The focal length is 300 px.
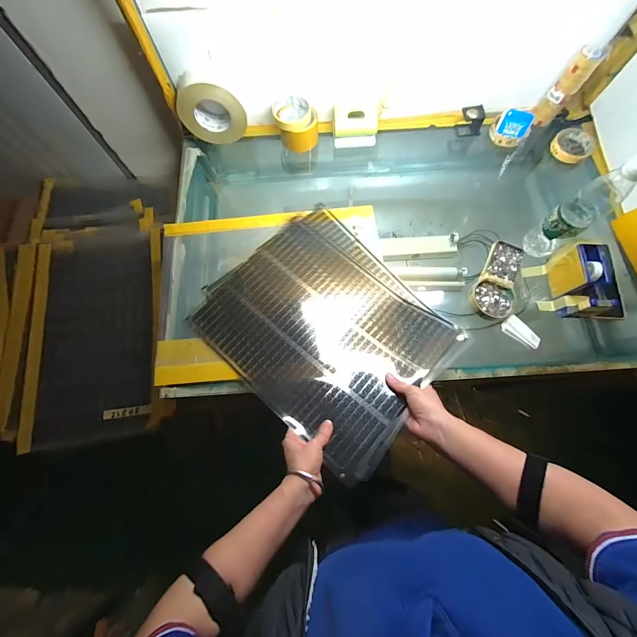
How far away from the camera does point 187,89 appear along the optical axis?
617mm

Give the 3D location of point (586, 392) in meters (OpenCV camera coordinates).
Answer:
(1.304, 0.362, 1.449)

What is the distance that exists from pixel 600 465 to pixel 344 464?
5.893 ft

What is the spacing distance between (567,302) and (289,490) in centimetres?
60.3

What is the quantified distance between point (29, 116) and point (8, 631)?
4.763ft

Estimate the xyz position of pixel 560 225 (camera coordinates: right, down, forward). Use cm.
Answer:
(44.1, -16.9, 54.2)

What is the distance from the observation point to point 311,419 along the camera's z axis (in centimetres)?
50.9

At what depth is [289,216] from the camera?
0.67m

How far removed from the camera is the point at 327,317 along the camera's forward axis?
59.6 centimetres

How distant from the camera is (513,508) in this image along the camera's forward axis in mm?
358

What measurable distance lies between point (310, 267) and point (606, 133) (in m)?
0.79

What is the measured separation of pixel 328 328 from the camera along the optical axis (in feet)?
1.93

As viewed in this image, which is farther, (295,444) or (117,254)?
(117,254)

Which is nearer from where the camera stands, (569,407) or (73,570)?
(73,570)

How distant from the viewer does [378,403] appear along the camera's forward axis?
1.663 ft

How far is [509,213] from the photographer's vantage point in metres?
0.99

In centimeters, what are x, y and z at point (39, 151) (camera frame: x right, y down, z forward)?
(-82.8, -49.4, 88.2)

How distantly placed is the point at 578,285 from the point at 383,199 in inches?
30.91

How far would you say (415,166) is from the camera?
3.095ft

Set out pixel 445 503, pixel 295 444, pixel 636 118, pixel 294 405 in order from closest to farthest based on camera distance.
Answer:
pixel 295 444
pixel 294 405
pixel 636 118
pixel 445 503

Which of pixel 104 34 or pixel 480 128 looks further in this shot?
pixel 480 128

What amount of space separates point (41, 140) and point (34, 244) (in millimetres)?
301

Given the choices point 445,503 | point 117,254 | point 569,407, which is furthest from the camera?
point 569,407
